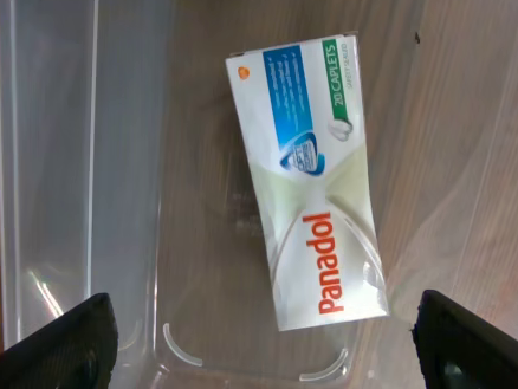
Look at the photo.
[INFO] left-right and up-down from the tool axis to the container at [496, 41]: 4 inches to the right and 2 inches up.
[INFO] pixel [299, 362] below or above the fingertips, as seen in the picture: Below.
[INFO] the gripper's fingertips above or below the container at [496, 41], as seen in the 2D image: Below.
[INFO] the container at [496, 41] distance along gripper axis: 4 inches.
